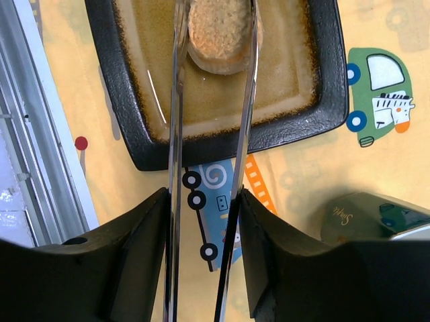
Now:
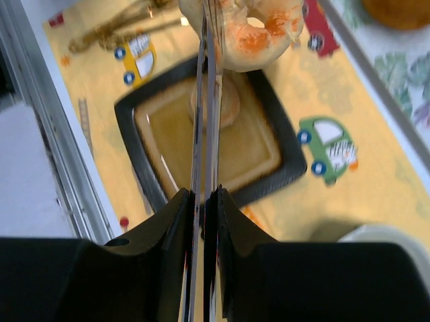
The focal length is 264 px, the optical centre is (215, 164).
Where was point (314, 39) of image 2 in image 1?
out of view
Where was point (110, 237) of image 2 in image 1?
[60, 160]
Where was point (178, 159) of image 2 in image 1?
[168, 69]
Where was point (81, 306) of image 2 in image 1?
on the gripper
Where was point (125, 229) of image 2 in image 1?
[82, 152]
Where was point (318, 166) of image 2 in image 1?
[357, 118]
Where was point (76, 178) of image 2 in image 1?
[16, 68]
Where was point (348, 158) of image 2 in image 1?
[398, 116]
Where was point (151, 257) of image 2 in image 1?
on the gripper
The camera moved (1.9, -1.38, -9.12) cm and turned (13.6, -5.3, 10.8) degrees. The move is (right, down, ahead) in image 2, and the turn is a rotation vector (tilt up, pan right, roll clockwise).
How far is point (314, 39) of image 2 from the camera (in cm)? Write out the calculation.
Match in image 1: out of view, so can't triangulate
Estimated depth ~ 33.6 cm
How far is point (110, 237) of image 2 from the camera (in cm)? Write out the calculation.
Match in image 1: (60, 160)
Lens distortion: small
Without the rotation = (60, 160) rotated by (-13.6, 5.3, -10.8) degrees = (94, 249)
Shift in x = 94 - 110 = -16 px
Pixels from centre = 94 - 215 = -121 px
Depth = (focal length * move right - pixels from centre * move ahead) / shift = (264 * 1.9 - (-121) * (-9.12)) / (-16) = (501.6 - 1103.52) / (-16) = -601.92 / (-16) = 37.6 cm
